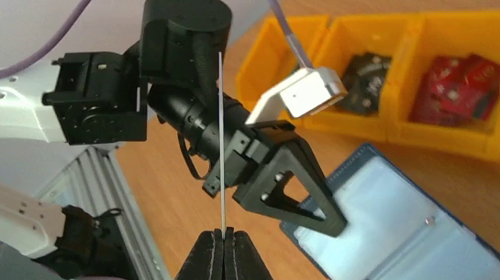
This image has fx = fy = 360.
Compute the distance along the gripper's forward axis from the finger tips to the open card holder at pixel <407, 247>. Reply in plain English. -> Estimated 0.121 metres.
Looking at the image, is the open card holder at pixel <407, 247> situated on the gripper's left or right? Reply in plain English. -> Right, no doubt.
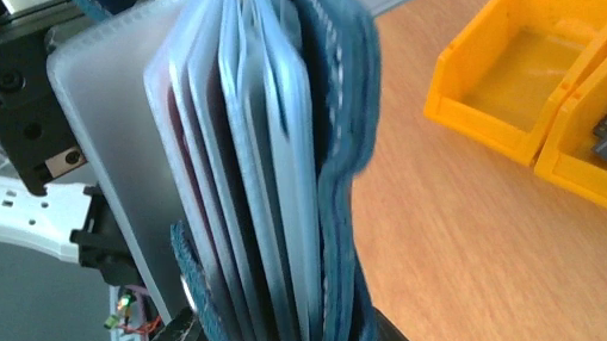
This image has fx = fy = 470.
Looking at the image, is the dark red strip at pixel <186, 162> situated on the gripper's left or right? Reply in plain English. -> Left, no doubt.
